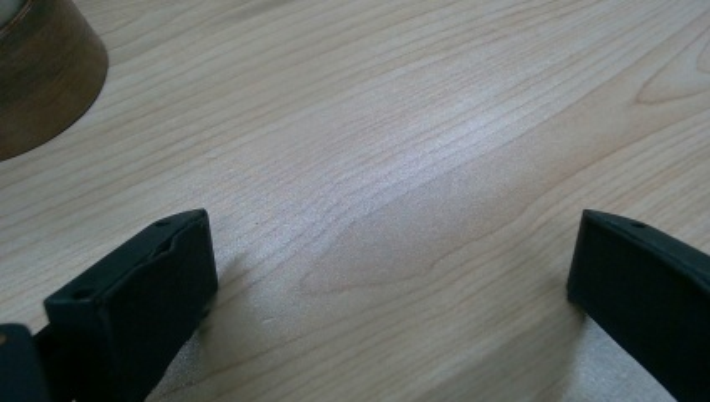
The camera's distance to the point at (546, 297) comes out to 0.095m.
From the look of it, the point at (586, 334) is 0.091m from the camera.
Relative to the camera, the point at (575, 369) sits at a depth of 0.088m.
